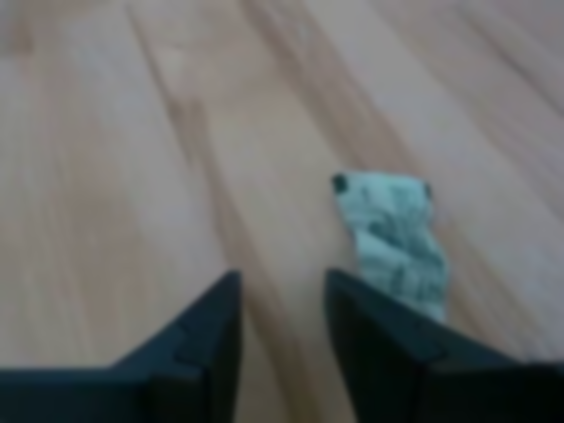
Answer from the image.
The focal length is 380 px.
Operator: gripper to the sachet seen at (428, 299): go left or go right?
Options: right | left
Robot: right
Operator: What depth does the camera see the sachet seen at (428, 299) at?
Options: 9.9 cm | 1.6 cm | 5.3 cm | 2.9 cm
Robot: 9.9 cm
